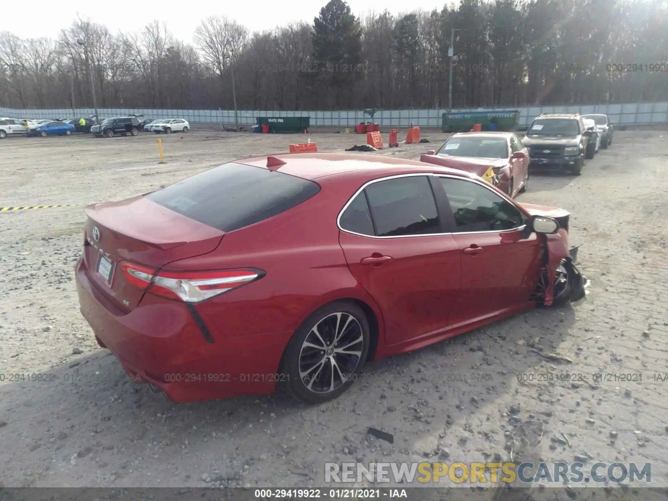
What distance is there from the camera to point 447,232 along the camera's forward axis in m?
3.79

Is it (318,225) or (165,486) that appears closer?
(165,486)

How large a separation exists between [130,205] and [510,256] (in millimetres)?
3230

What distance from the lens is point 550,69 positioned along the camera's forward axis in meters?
58.6

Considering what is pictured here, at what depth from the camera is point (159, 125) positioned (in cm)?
4878

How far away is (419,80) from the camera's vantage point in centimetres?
7131

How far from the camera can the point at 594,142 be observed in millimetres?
18922

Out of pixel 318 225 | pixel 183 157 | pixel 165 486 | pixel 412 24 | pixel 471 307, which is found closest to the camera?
pixel 165 486

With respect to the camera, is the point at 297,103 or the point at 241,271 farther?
the point at 297,103

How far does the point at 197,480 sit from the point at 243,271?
1.21 meters

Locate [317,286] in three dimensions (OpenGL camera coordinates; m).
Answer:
(-0.11, -0.23, -2.96)

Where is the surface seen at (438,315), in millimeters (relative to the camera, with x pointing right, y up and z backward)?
(850, -529, -3826)

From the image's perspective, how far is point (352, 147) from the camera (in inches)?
1069

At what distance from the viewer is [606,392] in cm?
353

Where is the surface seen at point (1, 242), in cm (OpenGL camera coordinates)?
(-532, 13, -755)

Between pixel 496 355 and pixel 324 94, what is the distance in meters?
71.5

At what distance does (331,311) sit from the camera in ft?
10.1

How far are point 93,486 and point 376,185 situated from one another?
261cm

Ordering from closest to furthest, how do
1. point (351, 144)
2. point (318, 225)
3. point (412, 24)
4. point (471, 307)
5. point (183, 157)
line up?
point (318, 225)
point (471, 307)
point (183, 157)
point (351, 144)
point (412, 24)

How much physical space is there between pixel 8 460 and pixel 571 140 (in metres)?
15.5

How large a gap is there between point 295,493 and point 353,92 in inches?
2864

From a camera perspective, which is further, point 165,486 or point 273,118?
point 273,118

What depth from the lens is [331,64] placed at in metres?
68.0
